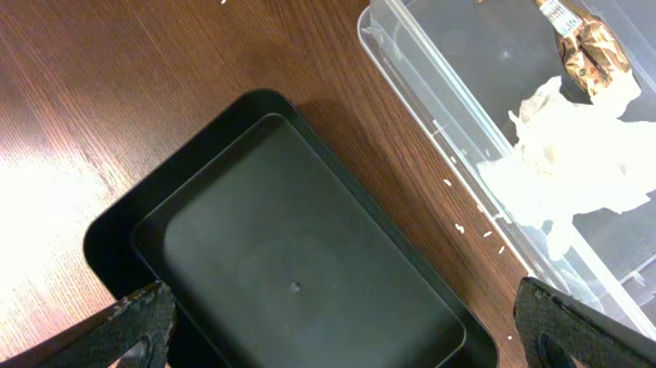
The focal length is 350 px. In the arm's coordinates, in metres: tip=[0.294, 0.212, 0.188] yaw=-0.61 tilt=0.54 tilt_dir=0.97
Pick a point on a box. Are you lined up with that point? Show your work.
Box: pixel (461, 52)
Spot straight below the gripper: (348, 234)
Offset right in the picture ≈ 0.096 m
Offset up in the picture ≈ 0.156 m
Picture right, in the arm's axes = (cos(yaw), sin(yaw)) = (cos(-0.61), sin(-0.61)) = (0.820, -0.573)
Picture up, in the arm's axes = (-sin(yaw), cos(yaw)) = (0.573, 0.820)
Move = offset right × picture right + offset up × picture up = 0.096 × (0.820, -0.573) + 0.156 × (0.573, 0.820) = (0.168, 0.073) m
Goal = tip + move = (0.294, 0.212) + (0.168, 0.073) = (0.462, 0.285) m
Length of the move = √(0.168² + 0.073²) = 0.183 m
Lined up (within 0.02 m)? 0.183 ≥ 0.02, so no
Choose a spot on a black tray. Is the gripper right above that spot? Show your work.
Black tray: pixel (249, 223)
Spot straight below the gripper: (348, 234)
Offset right in the picture ≈ -0.083 m
Offset up in the picture ≈ 0.008 m
Picture right, in the arm's axes = (cos(yaw), sin(yaw)) = (cos(-0.61), sin(-0.61)) = (0.820, -0.573)
Picture up, in the arm's axes = (-sin(yaw), cos(yaw)) = (0.573, 0.820)
Move = offset right × picture right + offset up × picture up = -0.083 × (0.820, -0.573) + 0.008 × (0.573, 0.820) = (-0.063, 0.054) m
Goal = tip + move = (0.294, 0.212) + (-0.063, 0.054) = (0.231, 0.266) m
Length of the move = √((-0.063)² + 0.054²) = 0.083 m
Lined up (within 0.02 m)? 0.083 ≥ 0.02, so no
